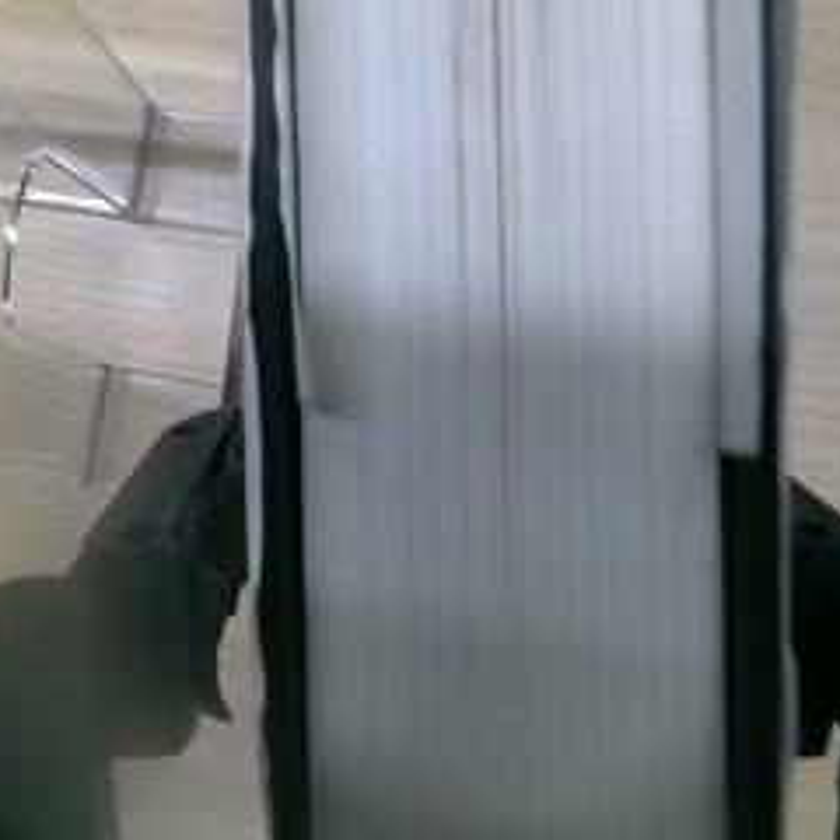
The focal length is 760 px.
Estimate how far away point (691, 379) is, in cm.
6.2
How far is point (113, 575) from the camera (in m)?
0.073
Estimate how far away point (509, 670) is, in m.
0.065
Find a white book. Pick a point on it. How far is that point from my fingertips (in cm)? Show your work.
Where the fingertips would meet: at (430, 463), depth ≈ 11.2 cm
White book: at (512, 264), depth ≈ 6.3 cm
Forward = object depth - fingertip depth = 6.3 - 11.2 = -4.9 cm
Right of the fingertips ≈ 0.3 cm
Down from the fingertips ≈ -1.9 cm
Straight-line distance = √(forward² + right² + down²) = √((-4.9)² + 0.3² + (-1.9)²) = 5.3 cm
